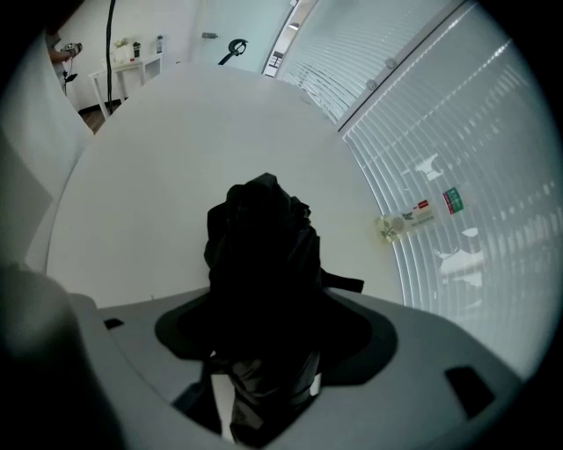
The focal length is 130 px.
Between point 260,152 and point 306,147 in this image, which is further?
point 306,147

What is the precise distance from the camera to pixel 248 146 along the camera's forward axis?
8.76 inches

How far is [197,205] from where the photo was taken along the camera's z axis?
155 mm

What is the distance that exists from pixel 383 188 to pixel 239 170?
0.36 meters

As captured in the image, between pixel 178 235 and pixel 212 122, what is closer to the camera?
pixel 178 235

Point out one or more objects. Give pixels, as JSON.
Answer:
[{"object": "folded umbrella", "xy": [261, 233]}, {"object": "counter", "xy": [149, 175]}]

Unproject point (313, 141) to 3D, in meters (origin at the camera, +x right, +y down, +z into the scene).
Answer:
(0.083, -0.214, 0.305)

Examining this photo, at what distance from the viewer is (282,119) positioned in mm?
302

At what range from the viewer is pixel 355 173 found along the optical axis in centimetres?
32.2

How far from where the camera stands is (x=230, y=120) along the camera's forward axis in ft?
0.78

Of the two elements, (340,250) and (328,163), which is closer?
(340,250)

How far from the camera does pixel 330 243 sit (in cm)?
20.4

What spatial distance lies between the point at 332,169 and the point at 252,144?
0.605 feet

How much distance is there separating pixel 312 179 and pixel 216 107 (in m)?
0.29

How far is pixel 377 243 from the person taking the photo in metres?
0.25

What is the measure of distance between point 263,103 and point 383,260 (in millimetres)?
520

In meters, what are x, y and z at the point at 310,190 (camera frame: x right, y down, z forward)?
(0.052, -0.060, 0.230)

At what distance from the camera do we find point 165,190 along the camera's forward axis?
0.14m
